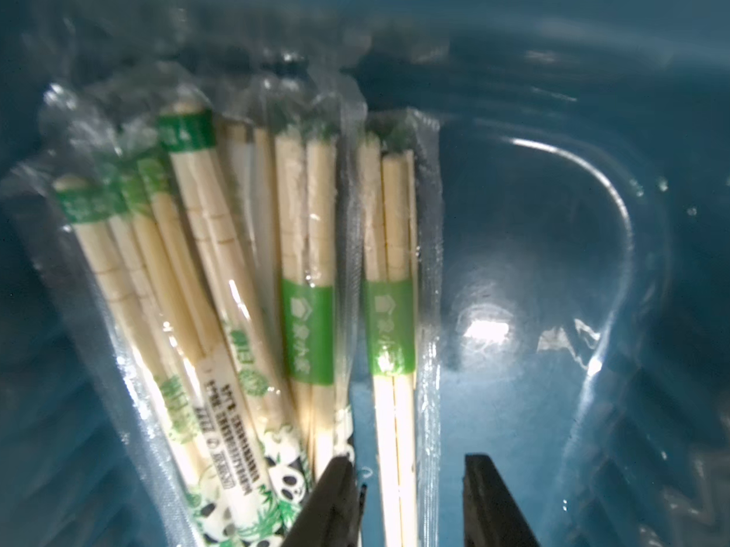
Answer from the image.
[request] For a two-finger grasp, how wide is the green label at (x=308, y=303) in mm?
[reply] 11 mm
[request] Estimate the physical length of the green label at (x=308, y=303) from the picture. Measure in mm.
[reply] 25 mm
